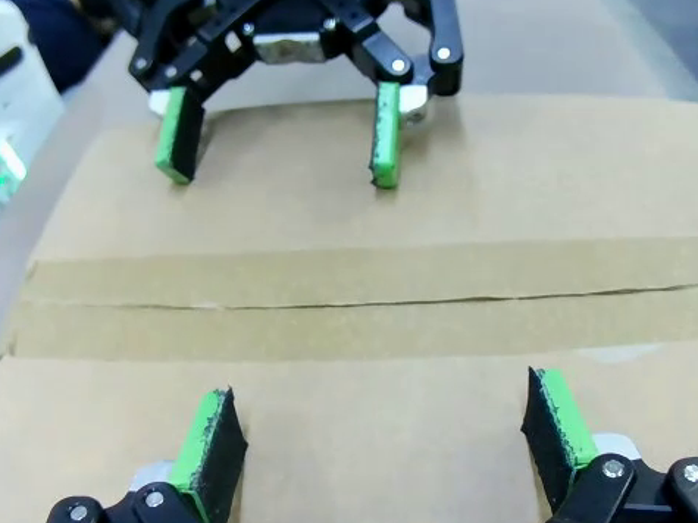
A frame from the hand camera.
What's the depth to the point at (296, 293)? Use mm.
187
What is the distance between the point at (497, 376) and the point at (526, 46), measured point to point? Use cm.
43.4
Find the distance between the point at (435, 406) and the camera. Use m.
0.155
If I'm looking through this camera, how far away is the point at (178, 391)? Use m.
0.165
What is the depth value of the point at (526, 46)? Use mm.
487
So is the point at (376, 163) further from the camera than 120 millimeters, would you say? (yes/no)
yes
